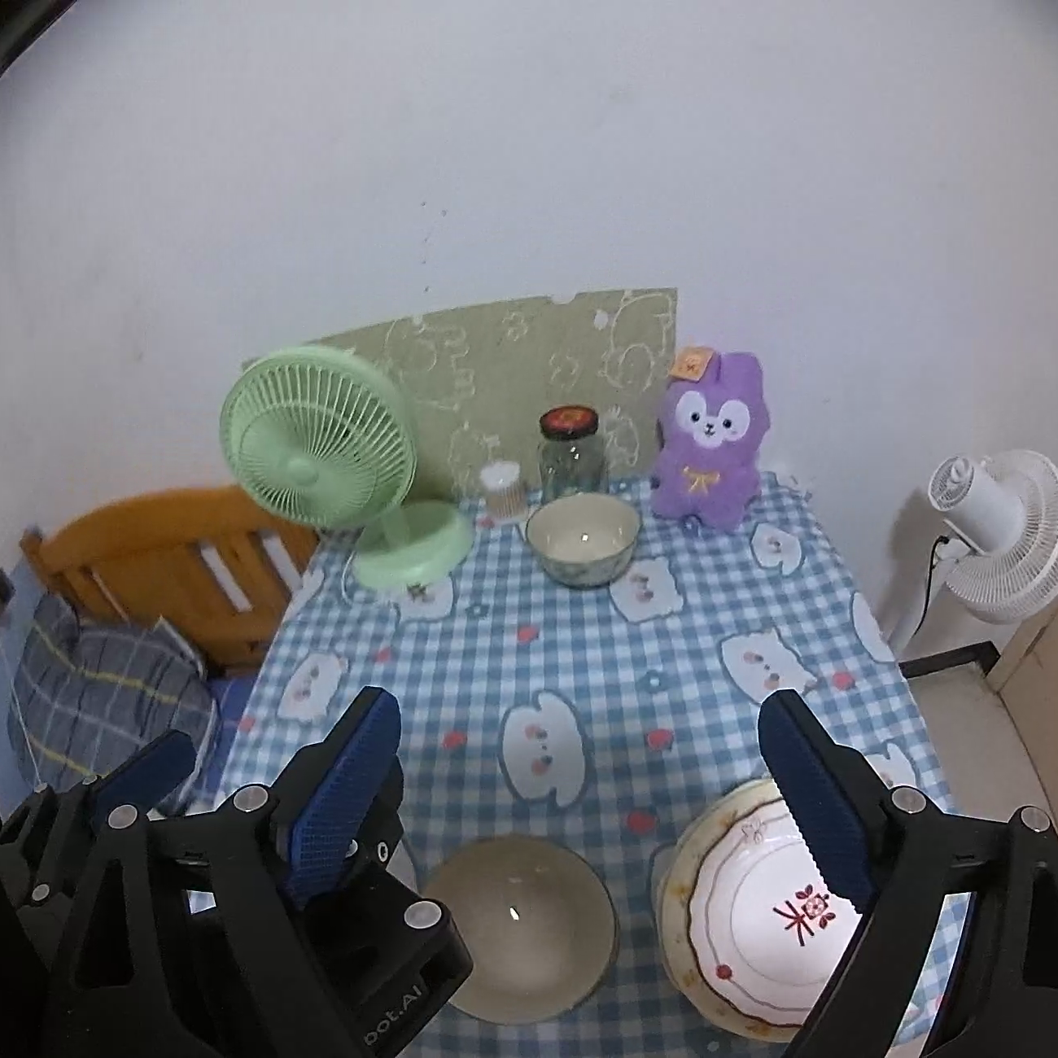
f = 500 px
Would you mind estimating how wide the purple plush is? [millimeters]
123 mm.

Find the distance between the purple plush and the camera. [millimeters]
564 mm.

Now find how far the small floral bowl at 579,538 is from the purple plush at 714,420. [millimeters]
214 mm.

